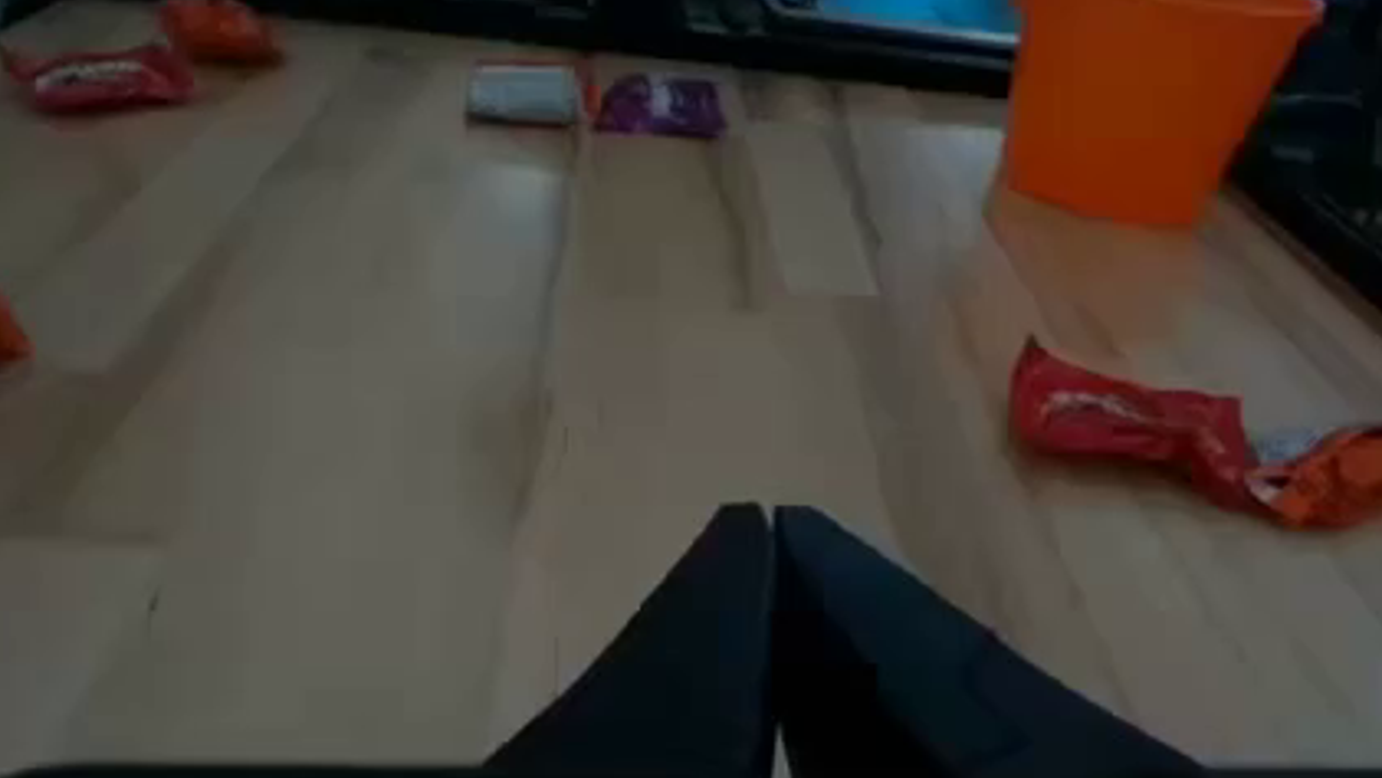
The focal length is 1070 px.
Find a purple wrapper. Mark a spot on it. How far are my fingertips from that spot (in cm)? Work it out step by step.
Where the fingertips would meet: pixel (778, 550), depth ≈ 10.9 cm
Purple wrapper: pixel (654, 103), depth ≈ 59.9 cm
Forward = object depth − fingertip depth = 59.9 − 10.9 = 49.0 cm
Right of the fingertips ≈ -2.2 cm
Down from the fingertips ≈ -16.7 cm
Distance = √(forward² + right² + down²) = √(49.0² + (-2.2)² + (-16.7)²) = 51.8 cm
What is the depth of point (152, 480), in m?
0.302
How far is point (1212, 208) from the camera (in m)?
0.593
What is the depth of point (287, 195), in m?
0.464
